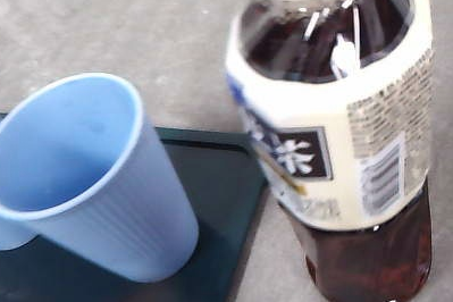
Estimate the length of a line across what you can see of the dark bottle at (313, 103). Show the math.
Actual size ≈ 5.9 cm
Edge pixels: (236, 103), (430, 103)
Size in the image = 430 − 236 = 194 px
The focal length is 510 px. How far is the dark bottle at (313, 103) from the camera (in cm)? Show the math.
Depth = focal length × actual size ÷ size in the image = 510 × 5.9 ÷ 194 = 15.5 cm
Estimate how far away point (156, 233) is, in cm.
26.5
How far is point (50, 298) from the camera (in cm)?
31.8
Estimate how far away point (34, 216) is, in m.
0.216
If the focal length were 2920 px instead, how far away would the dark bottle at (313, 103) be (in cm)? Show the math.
Depth = focal length × actual size ÷ size in the image = 2920 × 5.9 ÷ 194 = 88.8 cm
